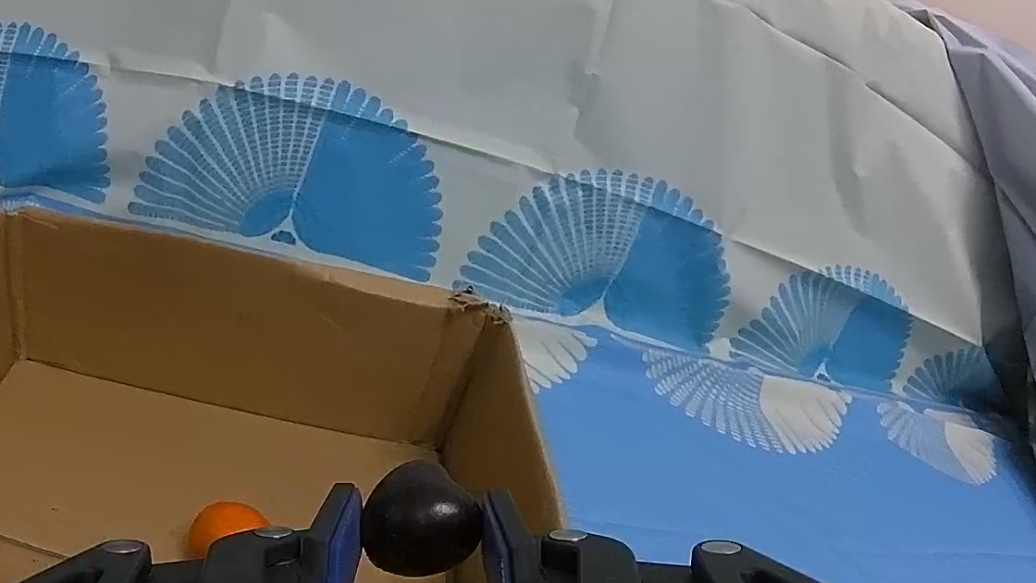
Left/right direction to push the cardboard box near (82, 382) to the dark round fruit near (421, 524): right.
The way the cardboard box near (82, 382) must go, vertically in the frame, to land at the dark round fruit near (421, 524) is down.
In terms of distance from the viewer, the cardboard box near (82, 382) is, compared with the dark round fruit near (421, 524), farther.
